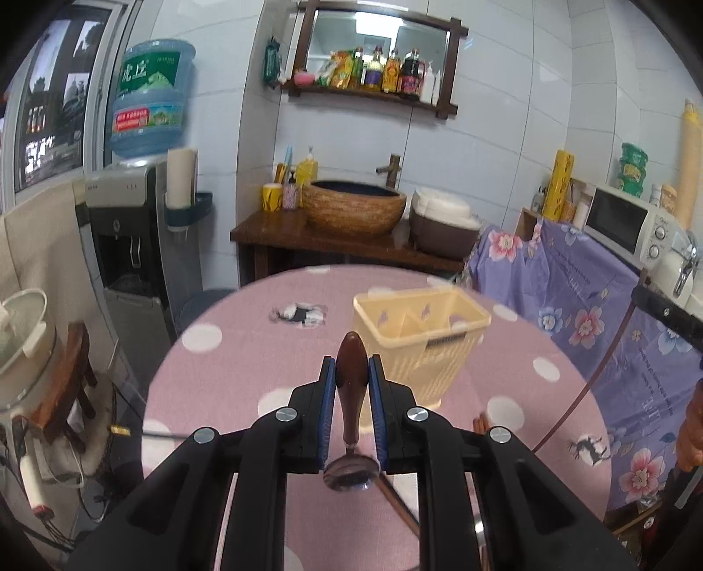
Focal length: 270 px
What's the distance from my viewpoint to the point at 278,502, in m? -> Approx. 0.045 metres.
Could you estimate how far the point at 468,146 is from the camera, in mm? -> Approx. 1045 millimetres.
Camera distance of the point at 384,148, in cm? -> Approx. 107.5 centimetres.
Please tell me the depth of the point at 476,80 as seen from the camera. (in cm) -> Approx. 85.6 centimetres.
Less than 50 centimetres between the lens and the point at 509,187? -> No.
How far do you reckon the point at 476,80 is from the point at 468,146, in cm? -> Approx. 36.3 centimetres.
